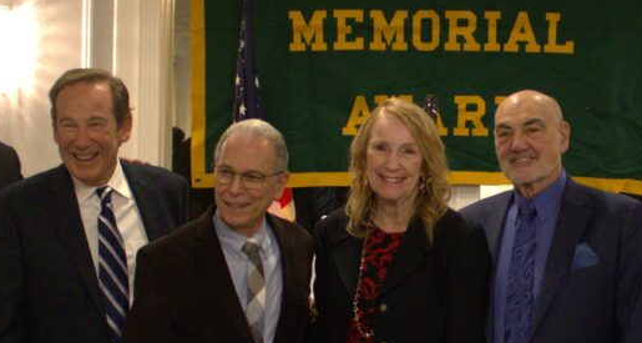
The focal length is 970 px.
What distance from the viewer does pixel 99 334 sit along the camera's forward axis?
2.38m

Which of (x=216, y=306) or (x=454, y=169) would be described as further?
(x=454, y=169)

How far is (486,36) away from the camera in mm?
4734

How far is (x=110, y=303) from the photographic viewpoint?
2403 mm

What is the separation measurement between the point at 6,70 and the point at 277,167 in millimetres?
3800

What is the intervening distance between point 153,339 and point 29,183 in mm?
537

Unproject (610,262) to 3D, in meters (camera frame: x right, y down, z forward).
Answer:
(0.70, 0.22, 2.29)

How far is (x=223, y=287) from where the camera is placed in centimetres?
221

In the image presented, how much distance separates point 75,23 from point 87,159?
338 cm

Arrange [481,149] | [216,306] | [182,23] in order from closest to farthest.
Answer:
1. [216,306]
2. [481,149]
3. [182,23]

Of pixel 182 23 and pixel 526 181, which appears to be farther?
pixel 182 23

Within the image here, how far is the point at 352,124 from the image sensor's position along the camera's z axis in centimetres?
472

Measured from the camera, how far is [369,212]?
7.81ft

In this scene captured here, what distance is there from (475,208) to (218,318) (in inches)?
30.6

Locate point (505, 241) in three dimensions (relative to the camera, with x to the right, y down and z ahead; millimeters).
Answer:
(470, 178, 2446)

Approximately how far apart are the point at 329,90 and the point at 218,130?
1.88 ft

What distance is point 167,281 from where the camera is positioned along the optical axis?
221 centimetres

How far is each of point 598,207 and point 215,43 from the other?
9.19 ft

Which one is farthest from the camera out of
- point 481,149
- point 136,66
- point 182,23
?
point 182,23

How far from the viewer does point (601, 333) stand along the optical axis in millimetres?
2285

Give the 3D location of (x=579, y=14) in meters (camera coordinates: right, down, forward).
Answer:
(1.26, -0.77, 4.68)

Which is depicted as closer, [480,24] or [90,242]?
[90,242]

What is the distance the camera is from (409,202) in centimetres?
233
